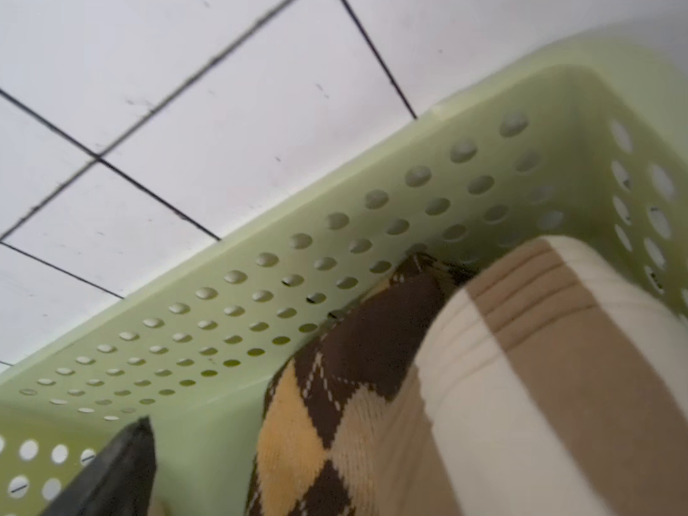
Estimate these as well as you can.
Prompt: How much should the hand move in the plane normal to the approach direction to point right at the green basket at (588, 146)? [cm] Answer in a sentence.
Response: In gripper coordinates, pointing the fingers straight at the green basket at (588, 146) calls for a shift of 7.9cm right and 4.6cm up.

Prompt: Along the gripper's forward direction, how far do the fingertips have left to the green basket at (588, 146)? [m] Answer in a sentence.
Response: Moving straight along its axis, the tool tip reaches the level of the green basket at (588, 146) after 0.054m.

